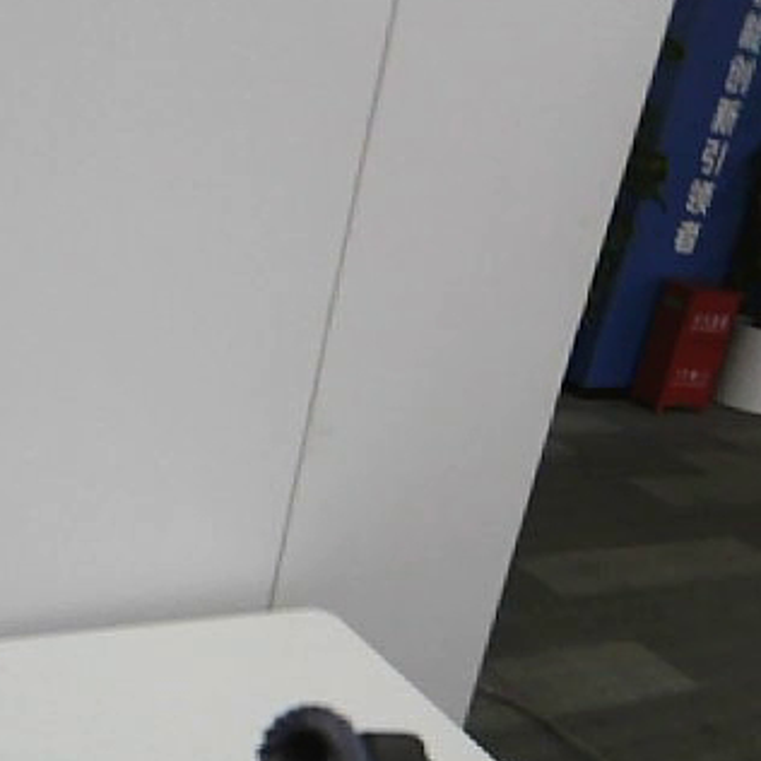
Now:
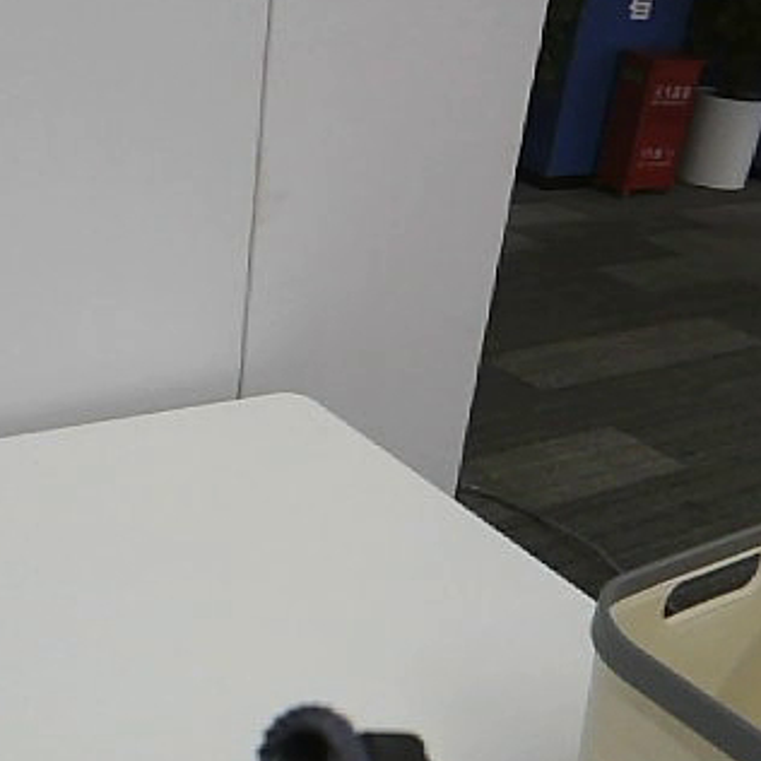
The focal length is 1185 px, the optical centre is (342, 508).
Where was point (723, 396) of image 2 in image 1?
[744, 620]
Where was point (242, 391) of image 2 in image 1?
[272, 602]
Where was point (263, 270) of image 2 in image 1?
[304, 492]
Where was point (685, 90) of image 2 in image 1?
[723, 319]
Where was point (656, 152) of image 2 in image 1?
[691, 374]
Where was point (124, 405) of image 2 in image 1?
[159, 609]
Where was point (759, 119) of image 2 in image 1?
out of view
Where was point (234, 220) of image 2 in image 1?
[282, 446]
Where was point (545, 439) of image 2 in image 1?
[564, 648]
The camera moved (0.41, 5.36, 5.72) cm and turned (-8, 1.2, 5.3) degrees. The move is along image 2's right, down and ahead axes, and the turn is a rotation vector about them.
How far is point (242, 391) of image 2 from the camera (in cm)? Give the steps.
Match in image 1: (272, 602)
Lens distortion: small
With the camera's turn undone = (272, 602) rotated by (8, -1.2, -5.3) degrees = (249, 444)
Parallax in y = 444 − 391 = 53 px
Pixels from centre = 444 − 508 = -64 px
Depth = (focal length × move down − pixels from centre × move ahead) / parallax = (1185 × 5.36 − (-64) × 5.72) / 53 = (6351.6 − (-366.08)) / 53 = 6717.68 / 53 = 126.7 cm
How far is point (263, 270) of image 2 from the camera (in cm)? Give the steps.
Match in image 1: (304, 492)
Lens distortion: small
With the camera's turn undone = (304, 492) rotated by (8, -1.2, -5.3) degrees = (269, 330)
Parallax in y = 330 − 270 = 60 px
Pixels from centre = 330 − 508 = -178 px
Depth = (focal length × move down − pixels from centre × move ahead) / parallax = (1185 × 5.36 − (-178) × 5.72) / 60 = (6351.6 − (-1018.16)) / 60 = 7369.76 / 60 = 122.8 cm
